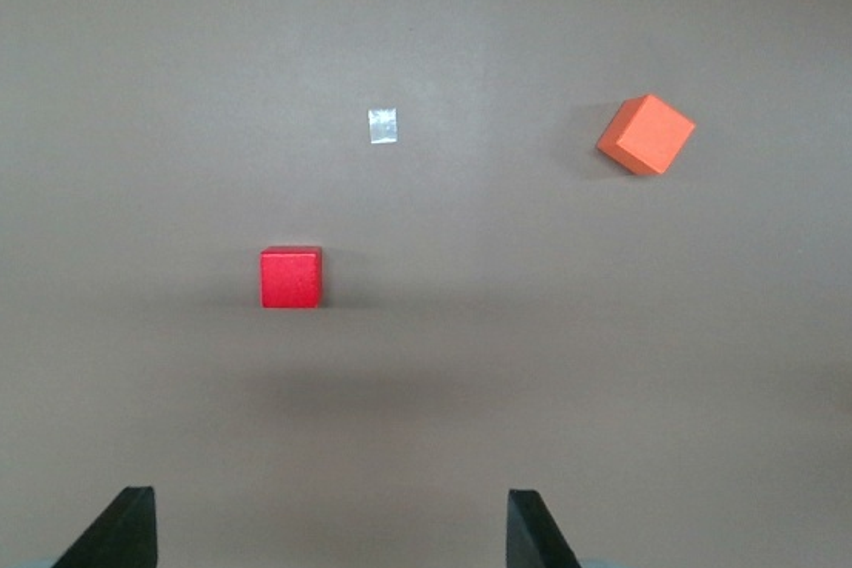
(1) If you cut the photo in half but wanted to keep the red block seen at (291,277), which half would you keep, left or right?
a: right
b: left
Solution: b
(2) In this frame rotated by 180 degrees, is the orange-red cube seen at (644,136) to the right or left of the red block seen at (291,277)?
a: left
b: right
Solution: a
(3) Would a line sliding down from the top of the photo reach the red block seen at (291,277) before the orange-red cube seen at (644,136)?
a: yes
b: no
Solution: b
